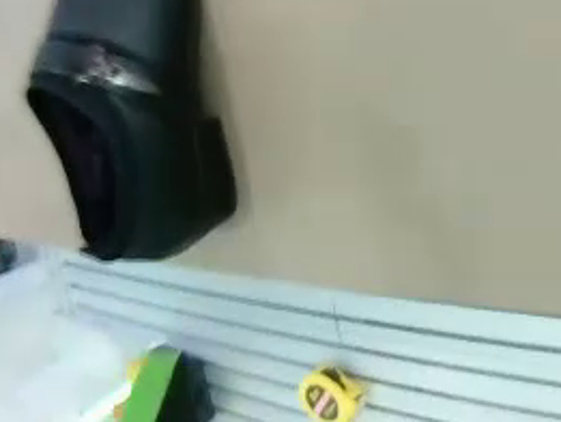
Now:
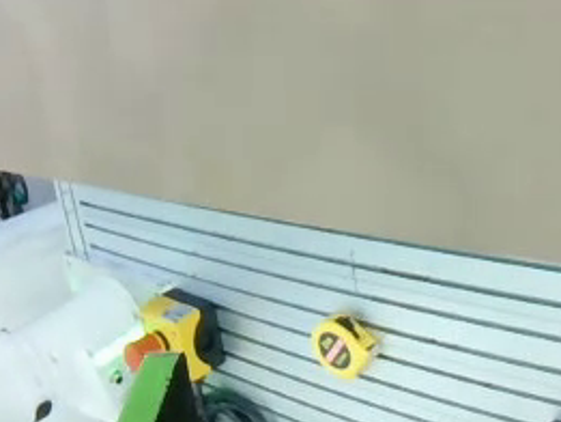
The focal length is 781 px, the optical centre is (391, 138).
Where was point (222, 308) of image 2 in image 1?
[209, 364]
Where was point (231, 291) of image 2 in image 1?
[217, 347]
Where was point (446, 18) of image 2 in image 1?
[409, 72]
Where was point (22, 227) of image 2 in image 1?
[9, 286]
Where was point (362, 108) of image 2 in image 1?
[331, 165]
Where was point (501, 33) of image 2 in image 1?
[466, 85]
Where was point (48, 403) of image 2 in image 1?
out of view
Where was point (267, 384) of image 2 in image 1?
out of view
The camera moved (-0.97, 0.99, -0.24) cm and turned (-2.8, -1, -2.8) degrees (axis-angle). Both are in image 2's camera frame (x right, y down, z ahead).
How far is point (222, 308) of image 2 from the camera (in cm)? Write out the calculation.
In image 1: (209, 364)
Lens distortion: too large to triangulate
Depth ≈ 84.2 cm
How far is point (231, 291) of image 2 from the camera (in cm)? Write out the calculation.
In image 1: (217, 347)
Lens distortion: too large to triangulate
Depth ≈ 82.2 cm
